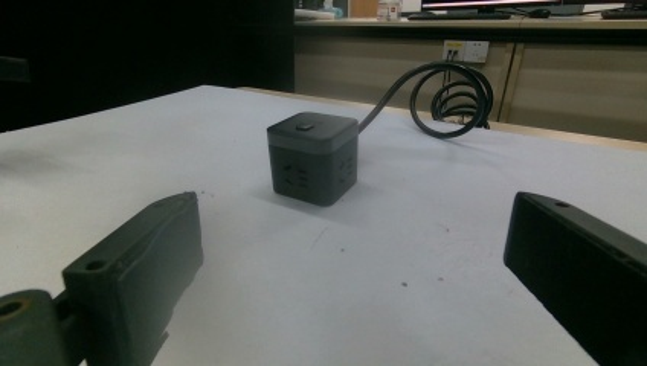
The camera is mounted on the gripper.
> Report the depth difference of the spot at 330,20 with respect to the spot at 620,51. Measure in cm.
45.1 centimetres
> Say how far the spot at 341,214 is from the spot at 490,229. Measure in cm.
10.7 centimetres
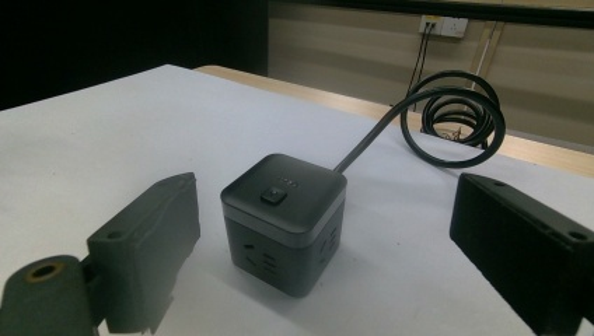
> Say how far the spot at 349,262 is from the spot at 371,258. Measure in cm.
1.6 centimetres
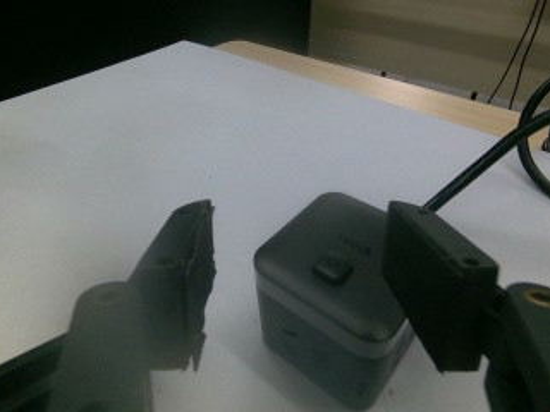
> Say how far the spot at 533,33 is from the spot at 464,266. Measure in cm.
139.2 centimetres
